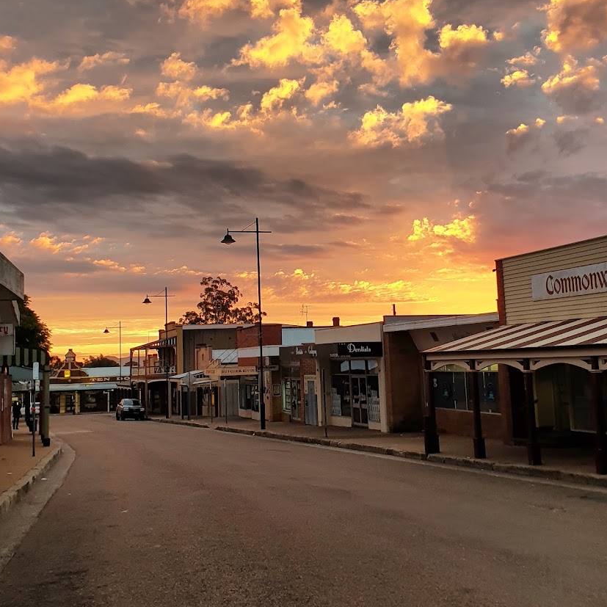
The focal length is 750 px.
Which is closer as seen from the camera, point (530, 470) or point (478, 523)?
point (478, 523)

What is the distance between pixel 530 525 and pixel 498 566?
2.72 metres

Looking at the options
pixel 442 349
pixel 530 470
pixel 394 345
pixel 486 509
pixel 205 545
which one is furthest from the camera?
pixel 394 345

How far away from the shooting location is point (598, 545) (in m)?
8.99

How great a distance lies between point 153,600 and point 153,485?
8.59m

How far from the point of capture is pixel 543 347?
1605 centimetres

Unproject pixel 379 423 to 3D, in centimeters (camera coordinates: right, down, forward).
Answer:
(299, 473, 2974)

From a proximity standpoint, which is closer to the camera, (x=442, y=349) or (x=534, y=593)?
(x=534, y=593)

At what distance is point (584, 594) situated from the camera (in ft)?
22.5

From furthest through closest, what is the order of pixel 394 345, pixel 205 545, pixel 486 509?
pixel 394 345, pixel 486 509, pixel 205 545

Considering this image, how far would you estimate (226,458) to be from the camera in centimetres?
2101

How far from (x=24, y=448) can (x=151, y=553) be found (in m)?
19.9

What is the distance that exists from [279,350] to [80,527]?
99.9 feet

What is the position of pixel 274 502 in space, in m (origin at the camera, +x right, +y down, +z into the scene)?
(-0.48, 3.25, 12.32)

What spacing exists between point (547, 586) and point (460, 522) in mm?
3316

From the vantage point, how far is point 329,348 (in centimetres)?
3326

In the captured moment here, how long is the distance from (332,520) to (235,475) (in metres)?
6.30

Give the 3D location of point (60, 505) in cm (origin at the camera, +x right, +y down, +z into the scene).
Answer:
(-432, 358, 1332)

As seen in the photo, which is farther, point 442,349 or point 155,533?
point 442,349

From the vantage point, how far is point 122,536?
32.7 feet

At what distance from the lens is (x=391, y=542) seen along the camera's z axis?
902cm

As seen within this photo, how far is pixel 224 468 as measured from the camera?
18012mm

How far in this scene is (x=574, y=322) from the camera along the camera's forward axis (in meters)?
18.6
